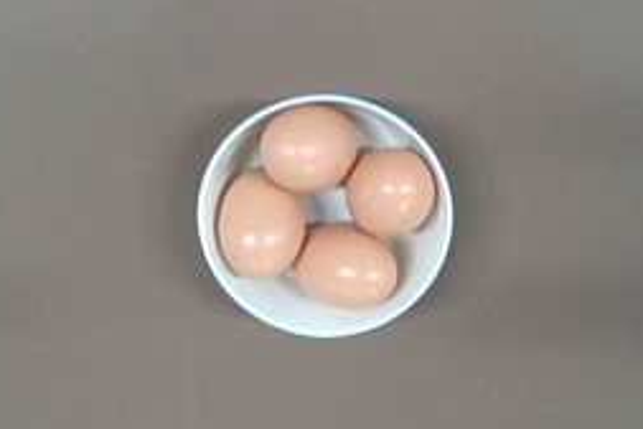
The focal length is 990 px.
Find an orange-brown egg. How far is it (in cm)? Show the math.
Position in the image: (349, 272)
Endpoints: (304, 251), (396, 288)
Size in pixels = sqrt((396 - 304)^2 + (288 - 251)^2) = 99 px
Actual size: about 4.7 cm
Distance = focal length * actual size / size in pixels = 990 * 4.7 / 99 = 47.0 cm
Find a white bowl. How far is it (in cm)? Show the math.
Position in the image: (275, 300)
Endpoints: (199, 215), (451, 215)
Size in pixels = 451 - 199 = 252 px
Actual size: about 12.4 cm
Distance = focal length * actual size / size in pixels = 990 * 12.4 / 252 = 48.7 cm
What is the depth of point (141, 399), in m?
0.551
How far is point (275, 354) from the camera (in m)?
0.538
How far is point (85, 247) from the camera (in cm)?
52.1
